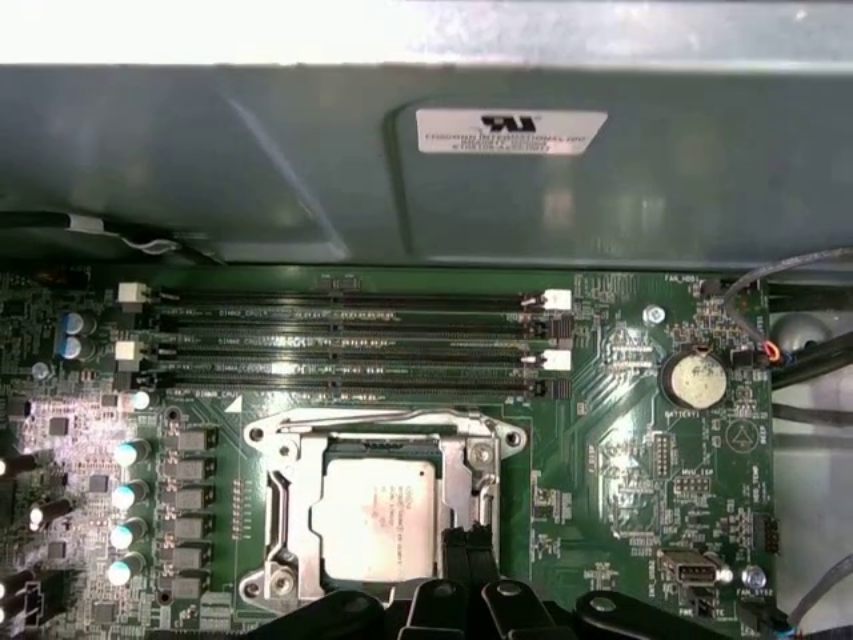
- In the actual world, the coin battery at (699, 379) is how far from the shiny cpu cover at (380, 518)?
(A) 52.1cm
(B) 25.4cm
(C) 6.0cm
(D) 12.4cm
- (D)
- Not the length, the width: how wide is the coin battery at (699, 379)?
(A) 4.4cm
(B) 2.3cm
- (B)
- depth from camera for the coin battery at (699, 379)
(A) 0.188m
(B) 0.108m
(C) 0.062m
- (A)
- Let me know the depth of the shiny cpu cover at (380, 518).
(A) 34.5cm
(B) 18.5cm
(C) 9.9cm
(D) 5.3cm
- (B)
